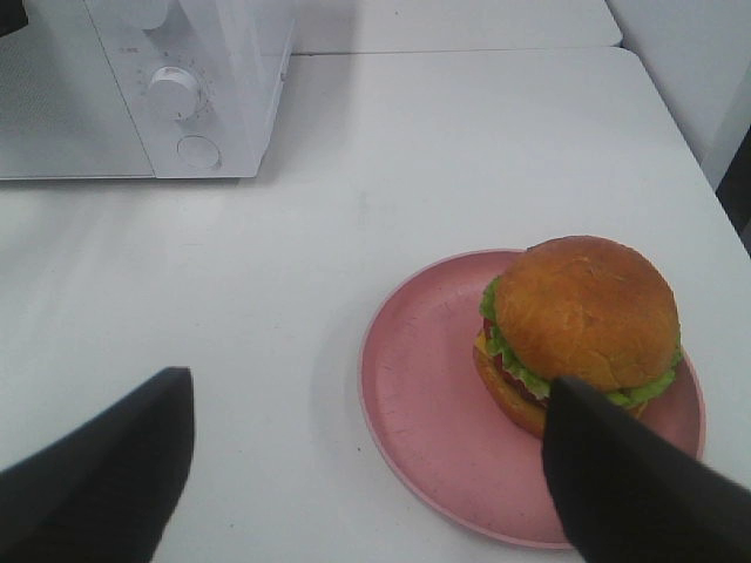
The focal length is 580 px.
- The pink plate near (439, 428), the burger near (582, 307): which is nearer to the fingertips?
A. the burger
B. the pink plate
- A
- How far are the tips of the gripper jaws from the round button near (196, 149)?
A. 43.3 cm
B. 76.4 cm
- A
